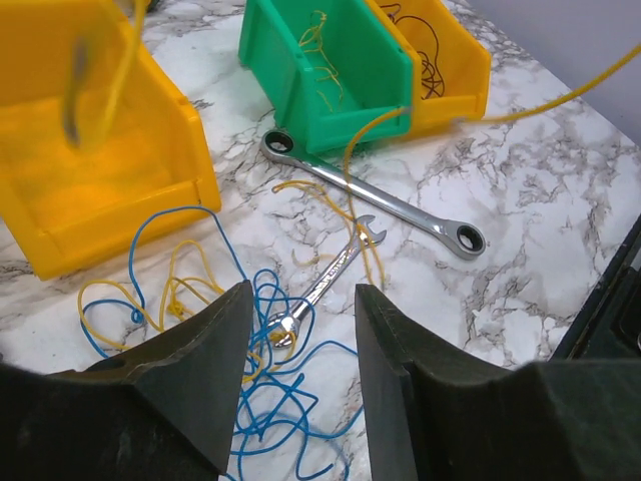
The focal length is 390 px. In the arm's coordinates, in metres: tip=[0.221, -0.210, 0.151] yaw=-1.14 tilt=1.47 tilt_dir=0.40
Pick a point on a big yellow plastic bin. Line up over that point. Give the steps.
Big yellow plastic bin: at (451, 74)
Going straight down, the gripper lands at: (255, 381)
Gap right in the picture ≈ 0.192 m
Gap up in the picture ≈ 0.358 m
Picture right, in the arm's axes = (cos(yaw), sin(yaw)) = (cos(-1.14), sin(-1.14)) = (0.418, -0.909)
Picture up, in the arm's axes = (-sin(yaw), cos(yaw)) = (0.909, 0.418)
Move = gap right × picture right + gap up × picture up = 0.192 × (0.418, -0.909) + 0.358 × (0.909, 0.418) = (0.406, -0.025) m
Goal = tip + move = (0.221, -0.210) + (0.406, -0.025) = (0.627, -0.235) m
Distance to move = √(0.406² + (-0.025)²) = 0.407 m
Lined up to begin with (within 0.02 m)? 0.407 ≥ 0.02, so no
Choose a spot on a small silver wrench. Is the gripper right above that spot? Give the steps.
Small silver wrench: at (462, 237)
Going straight down, the gripper lands at: (255, 381)
Gap right in the picture ≈ 0.187 m
Gap up in the picture ≈ 0.150 m
Picture right, in the arm's axes = (cos(yaw), sin(yaw)) = (cos(-1.14), sin(-1.14)) = (0.418, -0.909)
Picture up, in the arm's axes = (-sin(yaw), cos(yaw)) = (0.909, 0.418)
Move = gap right × picture right + gap up × picture up = 0.187 × (0.418, -0.909) + 0.150 × (0.909, 0.418) = (0.215, -0.107) m
Goal = tip + move = (0.221, -0.210) + (0.215, -0.107) = (0.436, -0.317) m
Distance to move = √(0.215² + (-0.107)²) = 0.240 m
Lined up (within 0.02 m)? 0.240 ≥ 0.02, so no
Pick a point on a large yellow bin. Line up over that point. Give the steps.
Large yellow bin: at (74, 207)
Going straight down, the gripper lands at: (255, 381)
Gap right in the picture ≈ -0.140 m
Gap up in the picture ≈ 0.109 m
Picture right, in the arm's axes = (cos(yaw), sin(yaw)) = (cos(-1.14), sin(-1.14)) = (0.418, -0.909)
Picture up, in the arm's axes = (-sin(yaw), cos(yaw)) = (0.909, 0.418)
Move = gap right × picture right + gap up × picture up = -0.140 × (0.418, -0.909) + 0.109 × (0.909, 0.418) = (0.041, 0.173) m
Goal = tip + move = (0.221, -0.210) + (0.041, 0.173) = (0.262, -0.037) m
Distance to move = √(0.041² + 0.173²) = 0.178 m
Lined up to begin with (within 0.02 m)? 0.178 ≥ 0.02, so no
